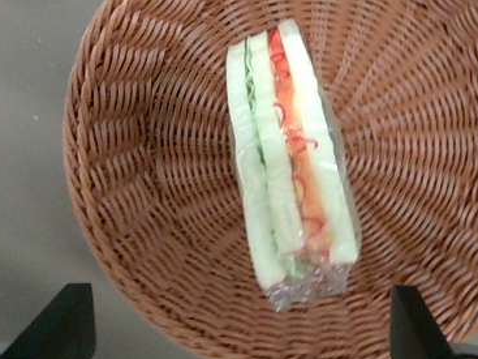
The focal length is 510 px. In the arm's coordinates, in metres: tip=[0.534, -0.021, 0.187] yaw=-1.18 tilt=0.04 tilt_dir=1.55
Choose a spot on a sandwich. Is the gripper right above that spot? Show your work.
Sandwich: at (291, 163)
Going straight down, the gripper lands at: (261, 222)
Gap right in the picture ≈ 0.013 m
Gap up in the picture ≈ 0.025 m
Picture right, in the arm's axes = (cos(yaw), sin(yaw)) = (cos(-1.18), sin(-1.18)) = (0.381, -0.925)
Picture up, in the arm's axes = (-sin(yaw), cos(yaw)) = (0.925, 0.381)
Move = gap right * picture right + gap up * picture up = 0.013 * (0.381, -0.925) + 0.025 * (0.925, 0.381) = (0.028, -0.002) m
New position = tip + move = (0.534, -0.021) + (0.028, -0.002) = (0.562, -0.023) m
Distance to move = sqrt(0.028^2 + (-0.002)^2) = 0.028 m
Lined up (within 0.02 m)? 0.028 >= 0.02, so no
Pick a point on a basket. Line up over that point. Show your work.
Basket: at (461, 73)
Going straight down, the gripper lands at: (261, 222)
Gap right in the picture ≈ 0.121 m
Gap up in the picture ≈ 0.063 m
Picture right, in the arm's axes = (cos(yaw), sin(yaw)) = (cos(-1.18), sin(-1.18)) = (0.381, -0.925)
Picture up, in the arm's axes = (-sin(yaw), cos(yaw)) = (0.925, 0.381)
Move = gap right * picture right + gap up * picture up = 0.121 * (0.381, -0.925) + 0.063 * (0.925, 0.381) = (0.104, -0.088) m
New position = tip + move = (0.534, -0.021) + (0.104, -0.088) = (0.638, -0.109) m
Distance to move = sqrt(0.104^2 + (-0.088)^2) = 0.136 m
Lined up before moving (within 0.02 m)? 0.136 >= 0.02, so no
